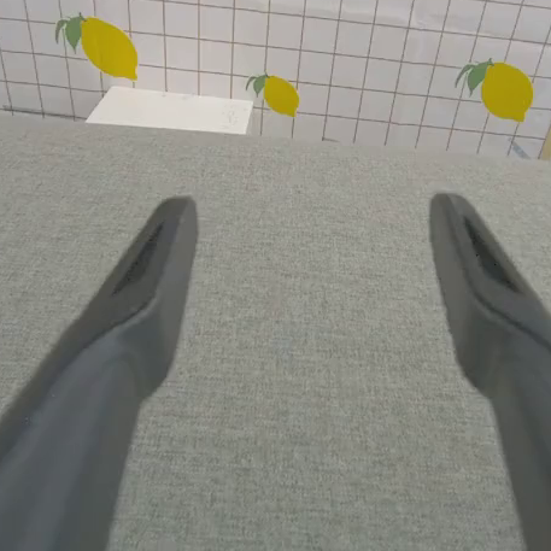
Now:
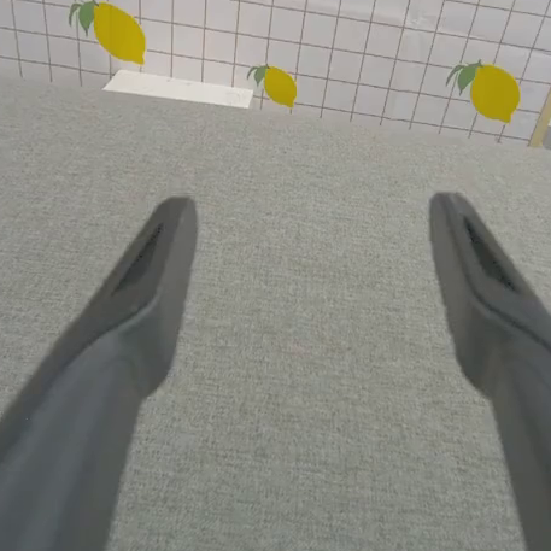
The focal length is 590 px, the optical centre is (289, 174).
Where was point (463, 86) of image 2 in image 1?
[473, 86]
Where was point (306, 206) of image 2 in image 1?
[331, 261]
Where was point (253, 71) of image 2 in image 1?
[252, 81]
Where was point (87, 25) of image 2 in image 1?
[75, 42]
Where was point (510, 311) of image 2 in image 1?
on the gripper
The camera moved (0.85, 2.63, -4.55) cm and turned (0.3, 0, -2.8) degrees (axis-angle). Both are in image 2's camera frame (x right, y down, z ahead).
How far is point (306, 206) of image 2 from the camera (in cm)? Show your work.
Same point in image 1: (331, 261)
Lens distortion: small
Corrected for the turn = (331, 261) rotated by (-0.3, 0, 2.8) degrees = (327, 266)
Parallax in y = 266 - 206 = 60 px
Pixels from centre = 266 - 174 = 92 px
Depth = (focal length · move down - pixels from centre · move ahead) / parallax = (590 · 2.63 - 92 · (-4.55)) / 60 = (1551.7 - (-418.6)) / 60 = 1970.3 / 60 = 32.8 cm
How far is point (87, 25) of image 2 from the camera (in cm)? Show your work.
Same point in image 1: (75, 42)
Lens distortion: small
Corrected for the turn = (75, 42) rotated by (-0.3, 0, 2.8) degrees = (82, 35)
Parallax in y = 35 - 25 = 10 px
Pixels from centre = 35 - 174 = -139 px
Depth = (focal length · move down - pixels from centre · move ahead) / parallax = (590 · 2.63 - (-139) · (-4.55)) / 10 = (1551.7 - 632.45) / 10 = 919.25 / 10 = 91.9 cm
